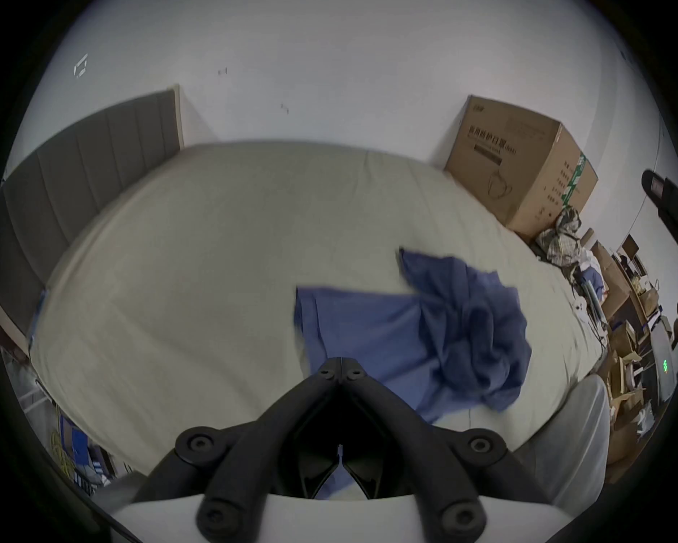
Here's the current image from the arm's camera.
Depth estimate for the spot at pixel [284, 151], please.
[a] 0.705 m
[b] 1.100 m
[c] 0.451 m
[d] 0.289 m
a
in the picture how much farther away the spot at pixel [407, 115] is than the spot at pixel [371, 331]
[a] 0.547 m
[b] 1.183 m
a
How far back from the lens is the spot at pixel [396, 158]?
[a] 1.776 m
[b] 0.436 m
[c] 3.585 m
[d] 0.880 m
d
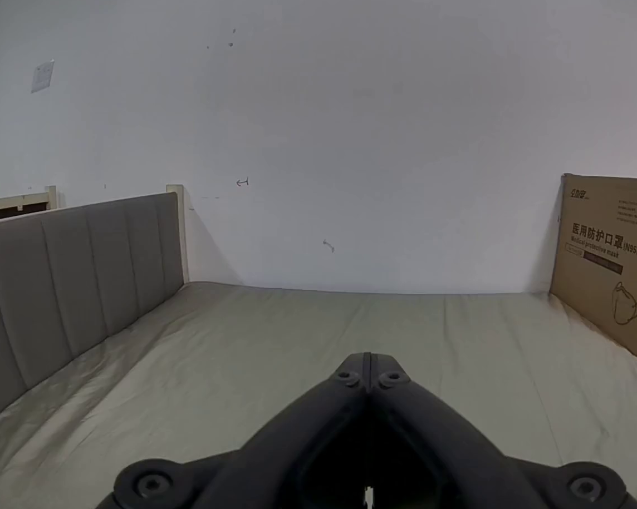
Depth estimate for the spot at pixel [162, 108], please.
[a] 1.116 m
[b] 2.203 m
a
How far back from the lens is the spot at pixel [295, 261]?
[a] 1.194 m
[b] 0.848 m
a
